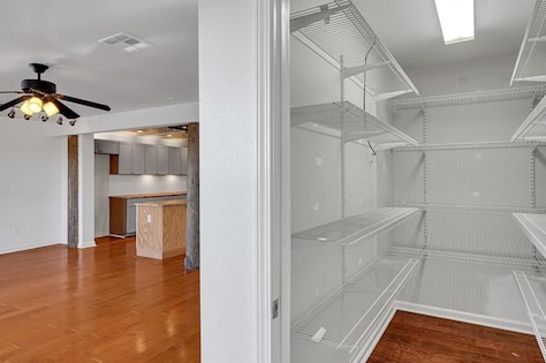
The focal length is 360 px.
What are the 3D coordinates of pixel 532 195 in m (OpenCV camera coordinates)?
(2.26, 0.12, 3.23)

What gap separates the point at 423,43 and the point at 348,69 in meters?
1.29

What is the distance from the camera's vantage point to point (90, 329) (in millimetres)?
3045

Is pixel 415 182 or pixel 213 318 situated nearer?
pixel 213 318

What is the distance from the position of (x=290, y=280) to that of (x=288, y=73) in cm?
78

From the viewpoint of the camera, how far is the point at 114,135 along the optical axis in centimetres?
778

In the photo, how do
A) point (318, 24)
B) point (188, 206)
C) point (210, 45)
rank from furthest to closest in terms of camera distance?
1. point (188, 206)
2. point (318, 24)
3. point (210, 45)

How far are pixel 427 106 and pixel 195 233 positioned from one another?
3.41m

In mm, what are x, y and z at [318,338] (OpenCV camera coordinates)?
(187, 649, 1489)

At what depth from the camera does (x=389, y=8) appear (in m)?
2.51

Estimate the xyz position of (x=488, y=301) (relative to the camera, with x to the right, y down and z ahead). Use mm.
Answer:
(1956, 1089, 3328)

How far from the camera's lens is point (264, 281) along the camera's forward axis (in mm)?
1150

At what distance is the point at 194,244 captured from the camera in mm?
5134

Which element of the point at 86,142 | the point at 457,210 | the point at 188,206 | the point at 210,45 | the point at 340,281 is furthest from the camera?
the point at 86,142

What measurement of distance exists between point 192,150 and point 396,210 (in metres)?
3.18

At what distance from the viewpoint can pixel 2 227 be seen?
5.91 m

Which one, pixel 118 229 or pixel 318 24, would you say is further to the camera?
pixel 118 229

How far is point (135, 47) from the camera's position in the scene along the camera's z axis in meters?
3.10

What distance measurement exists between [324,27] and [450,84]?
2.32 meters

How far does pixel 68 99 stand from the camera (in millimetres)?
3437

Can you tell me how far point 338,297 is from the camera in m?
2.10

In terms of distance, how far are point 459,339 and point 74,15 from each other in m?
3.78
